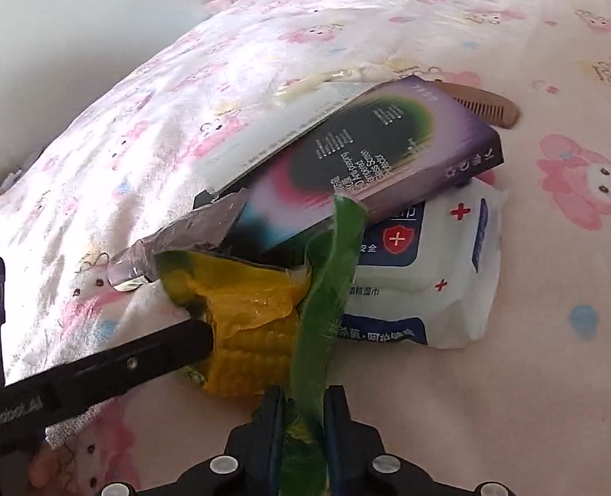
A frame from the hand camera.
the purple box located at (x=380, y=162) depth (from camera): 18 centimetres
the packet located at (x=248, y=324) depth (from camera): 13 centimetres
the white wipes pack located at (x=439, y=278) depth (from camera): 15 centimetres
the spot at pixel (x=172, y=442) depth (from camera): 15 centimetres
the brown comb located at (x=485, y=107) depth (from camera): 23 centimetres
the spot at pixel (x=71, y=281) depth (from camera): 26 centimetres
